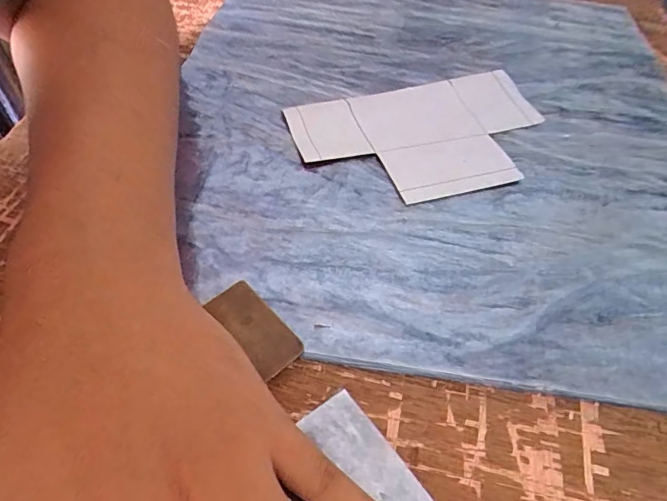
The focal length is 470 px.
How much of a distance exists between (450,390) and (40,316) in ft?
0.530

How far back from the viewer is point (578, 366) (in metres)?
0.212

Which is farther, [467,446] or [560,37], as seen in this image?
[560,37]

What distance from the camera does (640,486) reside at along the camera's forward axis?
0.617 ft

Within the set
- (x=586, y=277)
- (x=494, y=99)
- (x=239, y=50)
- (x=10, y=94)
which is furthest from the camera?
(x=10, y=94)

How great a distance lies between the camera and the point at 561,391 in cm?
20.5

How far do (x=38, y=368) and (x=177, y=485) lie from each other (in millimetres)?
56

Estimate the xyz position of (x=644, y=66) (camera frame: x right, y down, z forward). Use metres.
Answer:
(0.263, -0.155, 0.395)

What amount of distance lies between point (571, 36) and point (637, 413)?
34.3 centimetres

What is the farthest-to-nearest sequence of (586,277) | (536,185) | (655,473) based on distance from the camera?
1. (536,185)
2. (586,277)
3. (655,473)

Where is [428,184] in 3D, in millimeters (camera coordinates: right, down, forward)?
(57, -40, 280)

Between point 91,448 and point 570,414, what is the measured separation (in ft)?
0.614

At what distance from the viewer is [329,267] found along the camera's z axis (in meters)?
0.236

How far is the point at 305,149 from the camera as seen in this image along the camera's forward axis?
0.957ft

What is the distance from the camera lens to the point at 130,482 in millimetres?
137

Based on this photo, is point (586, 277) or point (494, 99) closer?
point (586, 277)

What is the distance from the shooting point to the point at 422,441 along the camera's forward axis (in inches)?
7.59

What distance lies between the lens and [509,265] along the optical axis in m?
0.245

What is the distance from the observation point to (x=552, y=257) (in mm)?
252

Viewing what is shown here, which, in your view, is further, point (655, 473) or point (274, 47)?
point (274, 47)

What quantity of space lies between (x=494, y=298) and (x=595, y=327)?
0.049 m

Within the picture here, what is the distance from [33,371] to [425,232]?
18.8cm

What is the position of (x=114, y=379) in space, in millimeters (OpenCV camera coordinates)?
(-69, 40, 147)
